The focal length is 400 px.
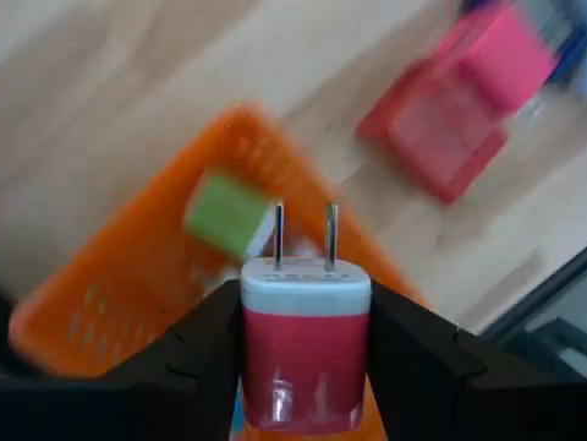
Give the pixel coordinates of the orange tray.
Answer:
(116,294)

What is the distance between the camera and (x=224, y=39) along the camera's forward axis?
171 mm

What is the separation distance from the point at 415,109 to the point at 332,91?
39mm

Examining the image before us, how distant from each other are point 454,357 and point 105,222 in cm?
16.0

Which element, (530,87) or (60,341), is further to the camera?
(530,87)

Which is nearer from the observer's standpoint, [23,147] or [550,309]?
[23,147]

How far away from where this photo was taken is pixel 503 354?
67 mm

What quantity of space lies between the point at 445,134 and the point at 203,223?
116 millimetres

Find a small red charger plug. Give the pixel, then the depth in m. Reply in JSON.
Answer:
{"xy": [307, 349], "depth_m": 0.082}

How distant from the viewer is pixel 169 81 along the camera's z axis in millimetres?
169

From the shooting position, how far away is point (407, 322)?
0.259 feet

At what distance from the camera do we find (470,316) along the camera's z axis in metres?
0.253

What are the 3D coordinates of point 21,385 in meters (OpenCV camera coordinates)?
(-0.024, 0.014, 0.033)

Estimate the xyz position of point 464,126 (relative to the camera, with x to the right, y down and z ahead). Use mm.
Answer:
(77, -42, 185)

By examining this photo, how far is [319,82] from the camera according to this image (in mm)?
188

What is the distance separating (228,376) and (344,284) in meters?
0.030

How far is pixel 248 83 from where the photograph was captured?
0.588ft

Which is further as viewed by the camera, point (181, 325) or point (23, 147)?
point (23, 147)

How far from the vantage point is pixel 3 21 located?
5.76 inches
